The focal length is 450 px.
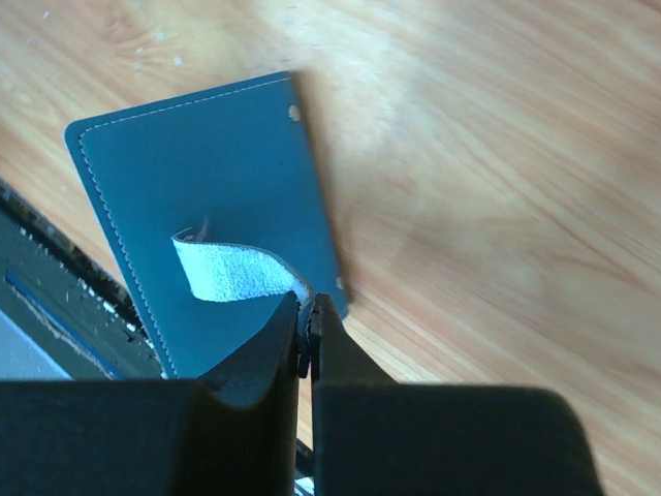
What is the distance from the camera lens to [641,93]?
12.4cm

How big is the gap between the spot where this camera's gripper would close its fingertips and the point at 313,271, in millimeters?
39

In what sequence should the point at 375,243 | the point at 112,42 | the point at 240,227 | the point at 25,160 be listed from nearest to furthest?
the point at 240,227 → the point at 375,243 → the point at 112,42 → the point at 25,160

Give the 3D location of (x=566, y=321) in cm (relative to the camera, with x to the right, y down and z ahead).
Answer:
(8.5, 2.7, 15.9)

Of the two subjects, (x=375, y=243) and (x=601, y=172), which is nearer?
(x=601, y=172)

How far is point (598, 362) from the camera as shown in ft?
0.522

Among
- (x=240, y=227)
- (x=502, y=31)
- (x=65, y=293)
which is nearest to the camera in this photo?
(x=502, y=31)

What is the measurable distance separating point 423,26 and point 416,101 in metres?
0.024

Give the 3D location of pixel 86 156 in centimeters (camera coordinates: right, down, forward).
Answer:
(-7.1, -2.7, 12.8)

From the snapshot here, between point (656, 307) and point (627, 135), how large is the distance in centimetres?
5.7

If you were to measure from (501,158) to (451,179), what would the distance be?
0.060ft

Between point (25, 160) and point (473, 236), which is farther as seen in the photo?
point (25, 160)

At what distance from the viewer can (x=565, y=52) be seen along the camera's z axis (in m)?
0.129

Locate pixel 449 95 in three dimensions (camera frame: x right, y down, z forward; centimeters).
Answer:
(4.0, -5.1, 15.0)

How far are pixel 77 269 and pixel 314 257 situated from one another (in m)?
0.224

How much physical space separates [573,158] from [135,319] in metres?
0.280

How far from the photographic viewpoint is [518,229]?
6.11 inches

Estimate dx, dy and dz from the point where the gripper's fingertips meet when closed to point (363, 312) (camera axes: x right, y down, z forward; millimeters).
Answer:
(21, 11, 55)

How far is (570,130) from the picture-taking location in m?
0.136

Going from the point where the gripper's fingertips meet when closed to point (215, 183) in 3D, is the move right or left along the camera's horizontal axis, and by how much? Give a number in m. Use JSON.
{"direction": "left", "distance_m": 0.033}

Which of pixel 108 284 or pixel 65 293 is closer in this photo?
pixel 108 284

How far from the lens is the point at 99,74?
0.230 m

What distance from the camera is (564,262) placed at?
152 millimetres

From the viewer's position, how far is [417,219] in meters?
0.173

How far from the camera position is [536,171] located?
14.5 centimetres

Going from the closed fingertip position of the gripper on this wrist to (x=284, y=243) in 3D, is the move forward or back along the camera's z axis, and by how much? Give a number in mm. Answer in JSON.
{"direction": "forward", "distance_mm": 26}

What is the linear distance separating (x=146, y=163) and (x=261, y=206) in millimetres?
44
